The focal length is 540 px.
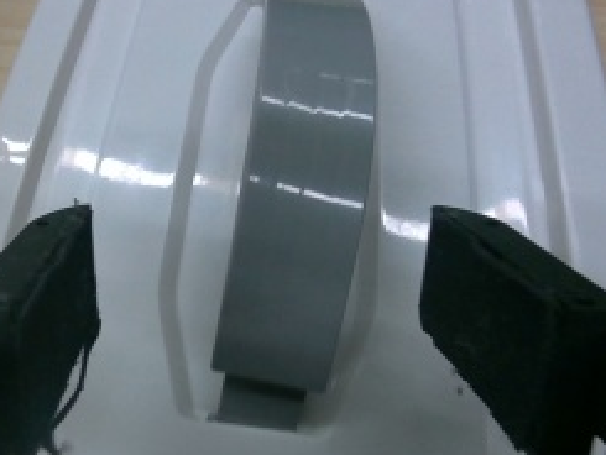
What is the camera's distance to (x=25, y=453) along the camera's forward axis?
0.066 metres

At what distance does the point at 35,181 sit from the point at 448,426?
0.125 m

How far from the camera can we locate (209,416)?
12.6 centimetres

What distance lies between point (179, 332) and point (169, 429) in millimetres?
23

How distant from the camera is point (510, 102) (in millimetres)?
161

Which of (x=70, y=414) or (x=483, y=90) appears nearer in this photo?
(x=70, y=414)

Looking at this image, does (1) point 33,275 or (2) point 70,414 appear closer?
(1) point 33,275

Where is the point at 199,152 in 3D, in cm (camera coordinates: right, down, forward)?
(-3.0, -2.2, 15.2)

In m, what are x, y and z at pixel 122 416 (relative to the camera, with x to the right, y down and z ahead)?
(-0.044, 0.046, 0.128)

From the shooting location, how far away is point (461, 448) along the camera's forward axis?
12.9 cm

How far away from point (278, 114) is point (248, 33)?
7.5 cm

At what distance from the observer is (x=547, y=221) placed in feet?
0.483

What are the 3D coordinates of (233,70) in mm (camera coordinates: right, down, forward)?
(-22, -48, 163)

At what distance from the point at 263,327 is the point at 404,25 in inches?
4.39

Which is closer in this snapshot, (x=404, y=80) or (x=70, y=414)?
(x=70, y=414)

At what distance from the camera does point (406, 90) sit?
0.161m

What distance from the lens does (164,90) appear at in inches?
6.31

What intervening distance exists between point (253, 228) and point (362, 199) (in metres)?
0.022

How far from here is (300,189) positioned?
0.105 m

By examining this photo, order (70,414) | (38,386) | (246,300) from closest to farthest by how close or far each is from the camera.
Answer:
(38,386) < (246,300) < (70,414)

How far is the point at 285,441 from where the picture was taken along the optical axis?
12.7 cm

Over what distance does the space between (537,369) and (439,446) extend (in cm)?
6.2

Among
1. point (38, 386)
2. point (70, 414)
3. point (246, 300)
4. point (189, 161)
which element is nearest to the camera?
point (38, 386)
